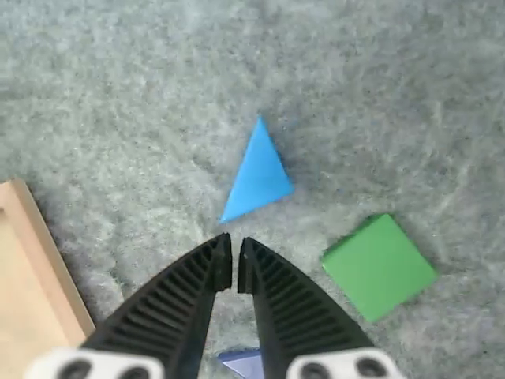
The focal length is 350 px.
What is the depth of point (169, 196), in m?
0.17
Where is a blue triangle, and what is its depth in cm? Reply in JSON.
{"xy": [256, 174], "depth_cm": 15.4}
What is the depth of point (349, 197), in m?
0.16
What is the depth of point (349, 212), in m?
0.16
